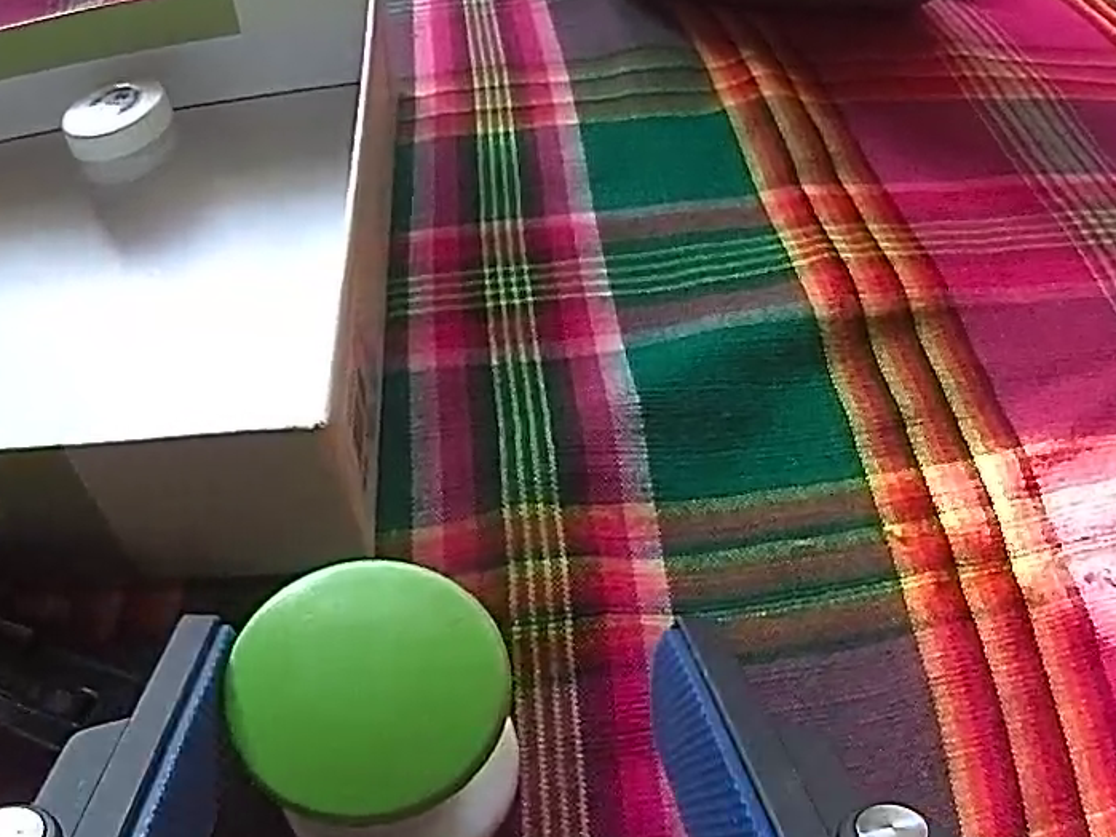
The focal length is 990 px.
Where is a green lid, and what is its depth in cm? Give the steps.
Pixel: (369, 679)
Endpoints: (225, 690), (508, 690)
Apparent size = 508 - 225 = 283 px
Real size: about 3.2 cm
Depth = focal length * real size / apparent size = 990 * 3.2 / 283 = 11.2 cm
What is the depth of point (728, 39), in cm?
24.4
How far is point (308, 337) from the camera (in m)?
0.18
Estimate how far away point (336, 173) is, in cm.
21.8
